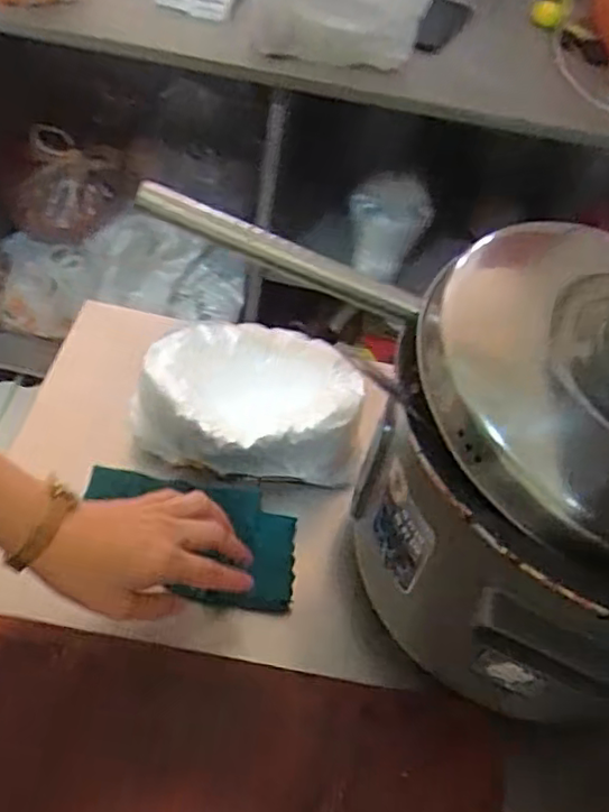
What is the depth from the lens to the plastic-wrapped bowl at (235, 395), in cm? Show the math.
Opposite edges: (132, 403), (362, 403)
Physical span across the view ≈ 19.9 cm
Span in pixels = 362 − 132 = 230 px
Focal length ≈ 720 px
Depth = focal length × physical span ÷ span in pixels = 720 × 19.9 ÷ 230 = 62.3 cm
